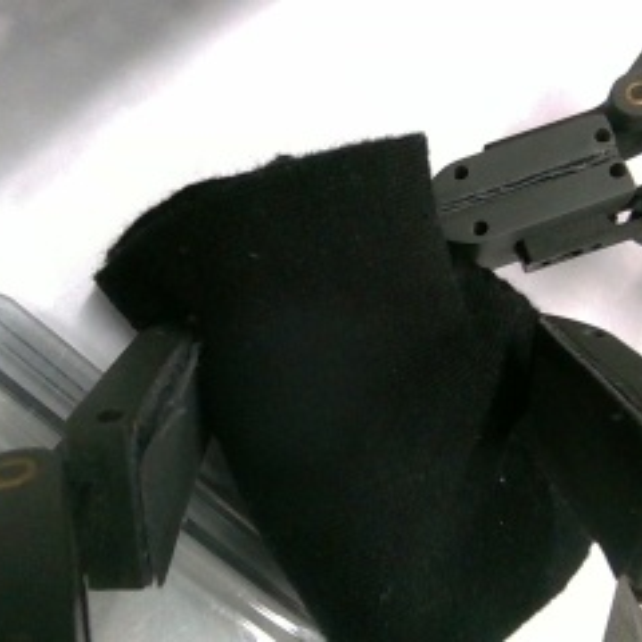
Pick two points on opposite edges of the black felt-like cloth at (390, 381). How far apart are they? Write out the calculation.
Real span: about 5.8 cm
Edges: (236, 482), (522, 297)
Apparent span = sqrt((522 - 236)^2 + (482 - 297)^2) = 341 px
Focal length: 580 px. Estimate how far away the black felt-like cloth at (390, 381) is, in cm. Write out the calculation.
Depth = focal length * real span / apparent span = 580 * 5.8 / 341 = 9.9 cm
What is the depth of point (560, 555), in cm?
10.2
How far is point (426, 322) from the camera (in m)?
0.098
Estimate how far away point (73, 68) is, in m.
0.111
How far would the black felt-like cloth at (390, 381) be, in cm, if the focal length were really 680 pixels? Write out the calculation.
Depth = focal length * real span / apparent span = 680 * 5.8 / 341 = 11.6 cm
